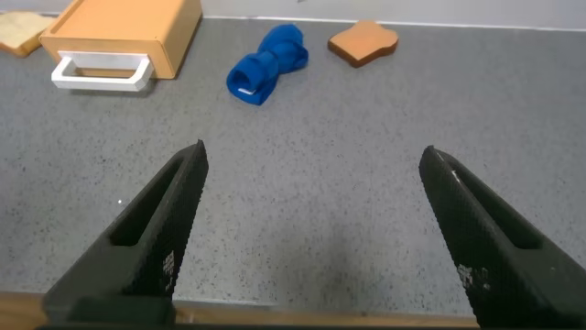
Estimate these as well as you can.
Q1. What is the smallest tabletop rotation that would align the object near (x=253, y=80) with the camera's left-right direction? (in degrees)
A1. 54°

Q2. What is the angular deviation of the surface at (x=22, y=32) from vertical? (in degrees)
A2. 90°

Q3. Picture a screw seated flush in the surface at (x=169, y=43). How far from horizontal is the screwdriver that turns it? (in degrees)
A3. 0°

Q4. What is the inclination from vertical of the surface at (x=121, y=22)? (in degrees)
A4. 89°

